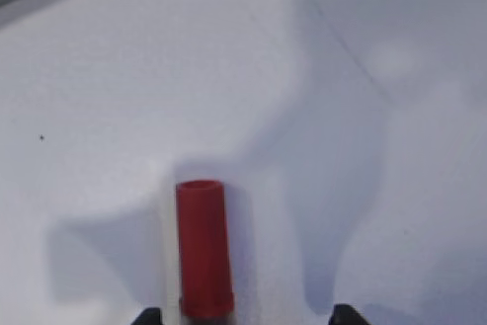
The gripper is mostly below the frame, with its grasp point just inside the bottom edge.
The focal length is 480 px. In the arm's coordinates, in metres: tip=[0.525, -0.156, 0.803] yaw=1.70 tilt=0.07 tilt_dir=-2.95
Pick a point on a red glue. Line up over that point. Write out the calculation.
Red glue: pixel (203, 257)
Going straight down, the gripper lands at: (243, 310)
Gap right in the picture ≈ -0.010 m
Gap up in the picture ≈ 0.017 m
Picture right, in the arm's axes = (cos(yaw), sin(yaw)) = (cos(1.70), sin(1.70)) = (-0.129, 0.992)
Picture up, in the arm's axes = (-sin(yaw), cos(yaw)) = (-0.992, -0.129)
Move = gap right × picture right + gap up × picture up = -0.010 × (-0.129, 0.992) + 0.017 × (-0.992, -0.129) = (-0.016, -0.012) m
New position = tip + move = (0.525, -0.156) + (-0.016, -0.012) = (0.509, -0.168) m
Length of the move = √((-0.016)² + (-0.012)²) = 0.02000 m
Already lined up (within 0.02 m)? 0.02000 ≥ 0.02, so no
